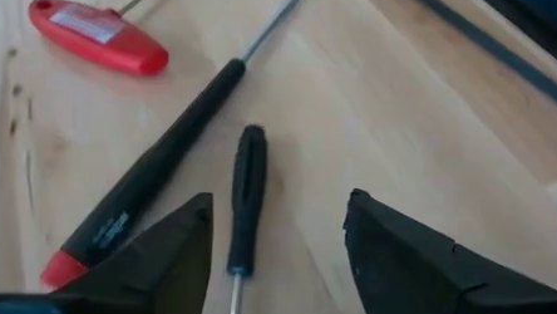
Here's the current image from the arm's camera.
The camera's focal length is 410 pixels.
I need to know which is nearer the camera, the spot at pixel (201, 201) or the small black screwdriver at (245, 200).
spot at pixel (201, 201)
Compute the norm of the vector from the spot at pixel (512, 215) to the spot at pixel (433, 245). (Unit: mm)
86
What is the distance between the camera and the spot at pixel (433, 245) (mm)?
77
Depth estimate for the spot at pixel (502, 302), please. (Unit: mm)
56
What is the depth value of the spot at pixel (512, 215) (mm)?
146
Am I right that the spot at pixel (190, 180) is closer to the camera than the spot at pixel (251, 77), or not? (yes/no)
Yes
Depth of the spot at pixel (111, 162) from the viewer (mm)?
151
How much is the distance from the spot at pixel (251, 77) to the small black screwdriver at (245, 200) (mm)?
63
